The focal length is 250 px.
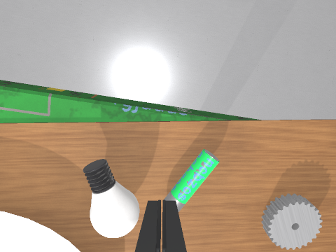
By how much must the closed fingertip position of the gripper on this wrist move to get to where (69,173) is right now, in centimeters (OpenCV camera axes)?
(-6.9, -1.2, 4.8)

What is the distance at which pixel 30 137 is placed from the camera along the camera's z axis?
17.5 centimetres

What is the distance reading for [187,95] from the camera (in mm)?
1100

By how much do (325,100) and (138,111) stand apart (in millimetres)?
1218

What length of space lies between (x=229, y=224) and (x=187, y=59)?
3.054 ft

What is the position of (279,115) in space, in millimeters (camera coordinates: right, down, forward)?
(509, -47, 1150)

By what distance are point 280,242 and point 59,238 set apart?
165 millimetres

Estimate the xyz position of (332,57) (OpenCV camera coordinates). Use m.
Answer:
(0.713, -0.297, 1.097)

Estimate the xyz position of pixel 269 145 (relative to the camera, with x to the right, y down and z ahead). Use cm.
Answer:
(7.6, 1.4, 18.8)

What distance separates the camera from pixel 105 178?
161 millimetres

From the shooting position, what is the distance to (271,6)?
1.028 m

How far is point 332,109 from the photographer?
1157 mm

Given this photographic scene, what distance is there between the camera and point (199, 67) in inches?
42.22

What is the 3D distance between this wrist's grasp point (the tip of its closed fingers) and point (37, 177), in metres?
0.104

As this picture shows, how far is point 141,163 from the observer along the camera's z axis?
0.607 ft

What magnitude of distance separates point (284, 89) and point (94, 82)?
32.68 inches

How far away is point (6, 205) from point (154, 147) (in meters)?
0.120

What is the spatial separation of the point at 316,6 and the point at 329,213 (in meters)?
1.113

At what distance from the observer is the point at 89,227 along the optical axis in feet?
0.644

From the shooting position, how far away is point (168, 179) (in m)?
0.190
